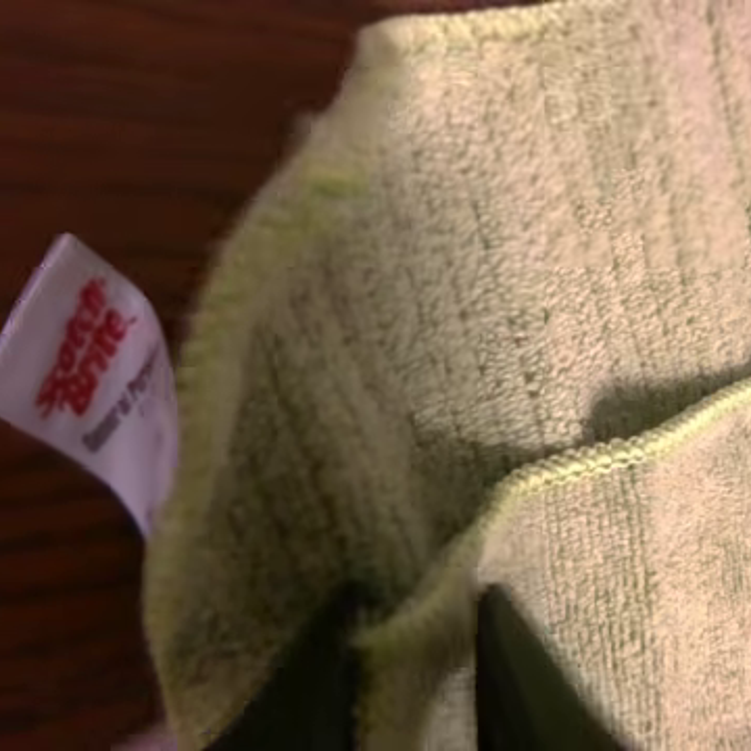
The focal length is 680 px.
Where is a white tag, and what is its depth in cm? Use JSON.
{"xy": [76, 376], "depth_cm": 8.4}
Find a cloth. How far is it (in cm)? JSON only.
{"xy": [685, 376], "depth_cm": 13.9}
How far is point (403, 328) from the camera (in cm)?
10.5
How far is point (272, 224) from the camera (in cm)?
9.6
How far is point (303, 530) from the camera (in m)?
0.10
